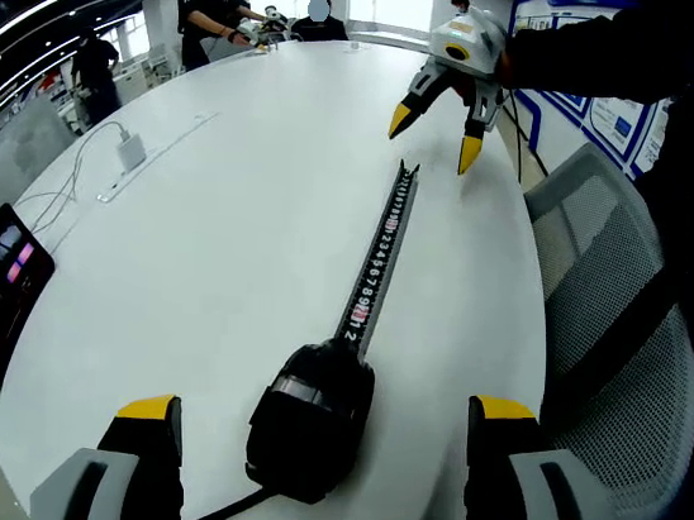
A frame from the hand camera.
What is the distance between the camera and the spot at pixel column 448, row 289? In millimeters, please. I'd say 241 millimeters.
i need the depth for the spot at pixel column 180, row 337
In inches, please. Roughly 7.4 inches.
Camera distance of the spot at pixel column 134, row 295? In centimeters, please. Close to 20.3 centimeters.
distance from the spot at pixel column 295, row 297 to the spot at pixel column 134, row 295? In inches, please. ~6.6 inches
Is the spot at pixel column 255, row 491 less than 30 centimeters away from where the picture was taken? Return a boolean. True
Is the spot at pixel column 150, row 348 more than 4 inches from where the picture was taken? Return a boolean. True
